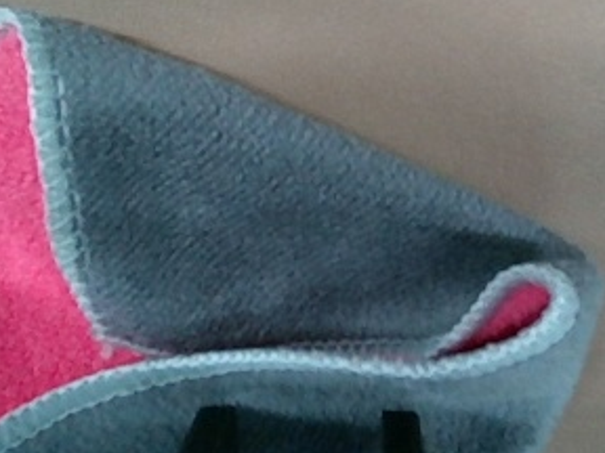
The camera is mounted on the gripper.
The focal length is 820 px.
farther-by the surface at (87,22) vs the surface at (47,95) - 2.0 cm
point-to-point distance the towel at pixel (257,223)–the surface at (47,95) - 4.3 cm
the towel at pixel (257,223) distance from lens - 15.2 cm
